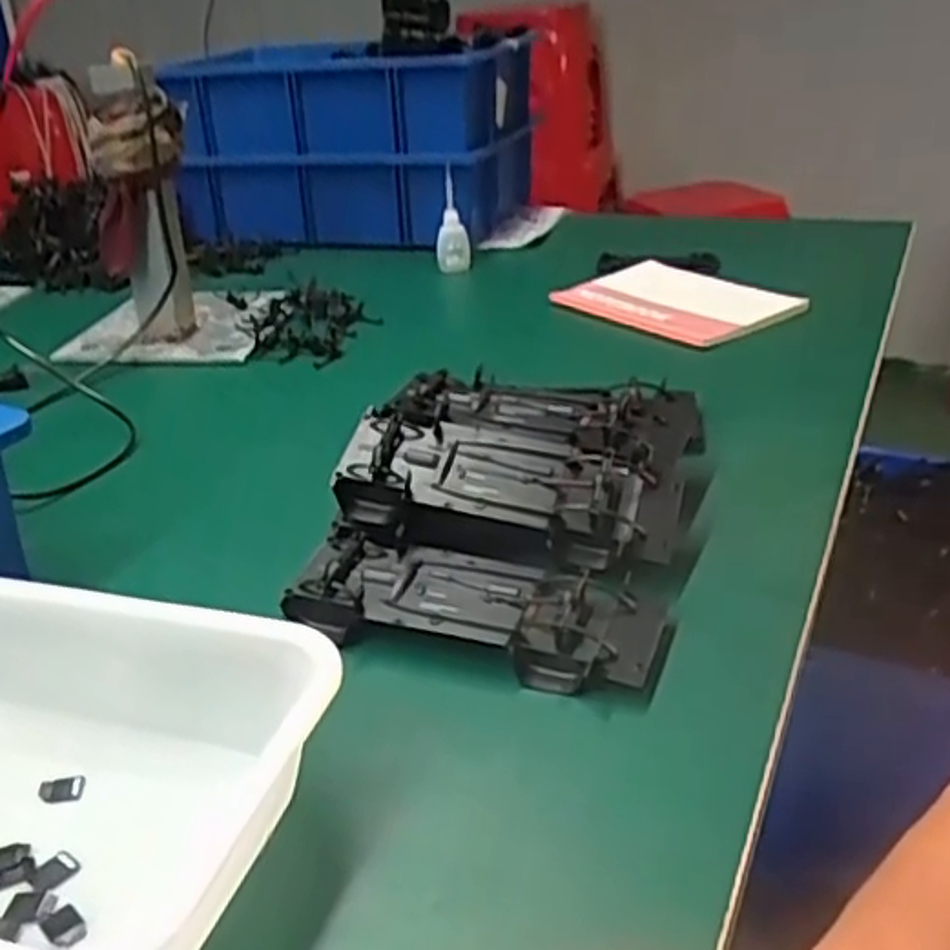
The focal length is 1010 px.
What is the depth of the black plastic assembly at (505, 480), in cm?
59.3
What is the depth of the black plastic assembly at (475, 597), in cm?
53.1
